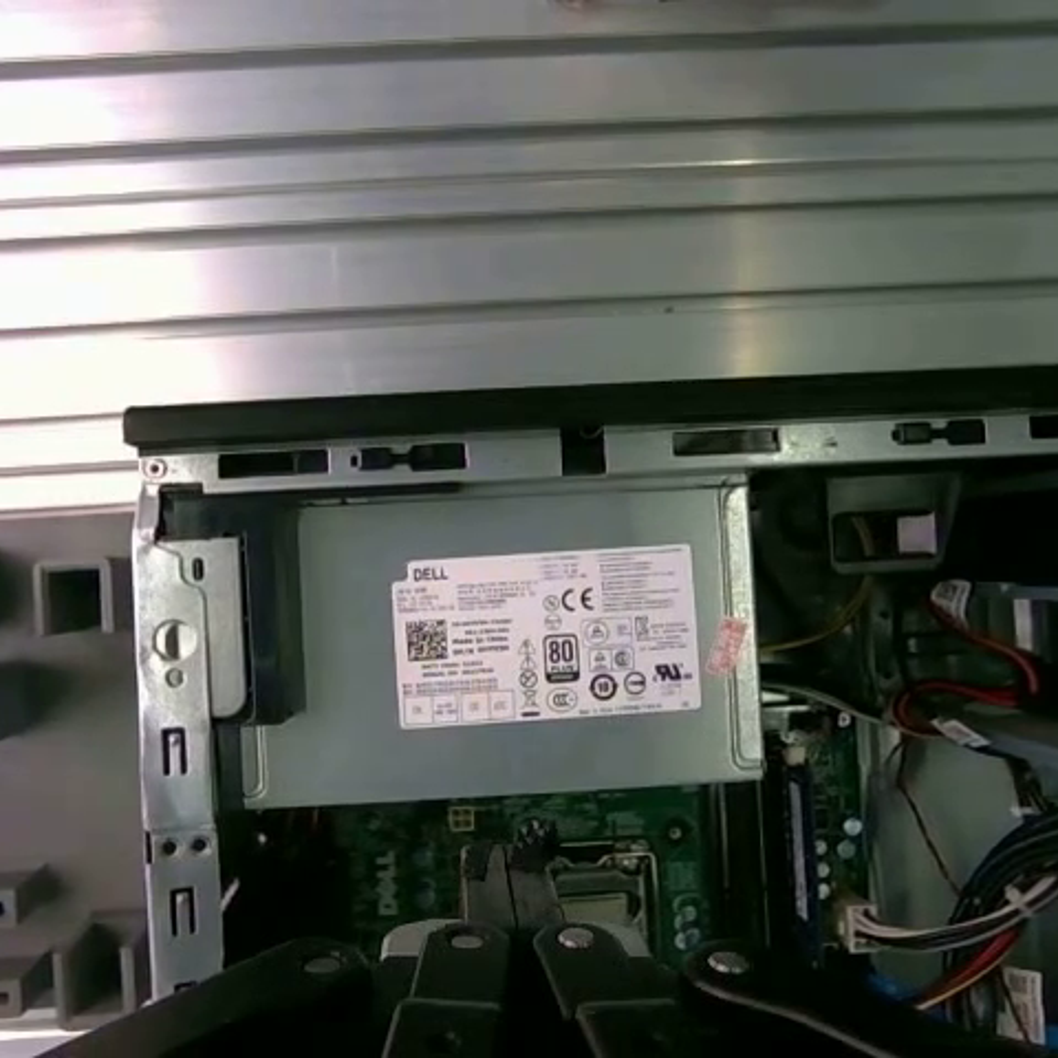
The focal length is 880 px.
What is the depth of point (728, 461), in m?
0.21
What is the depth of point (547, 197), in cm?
38.5
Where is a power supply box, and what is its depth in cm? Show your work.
Position in the image: (499, 640)
Edge pixels: (302, 654), (743, 632)
Apparent size = √((743 − 302)² + (654 − 632)²) = 442 px
Real size ≈ 11.2 cm
Depth = focal length × real size ÷ apparent size = 880 × 11.2 ÷ 442 = 22.3 cm
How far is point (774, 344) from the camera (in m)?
0.39
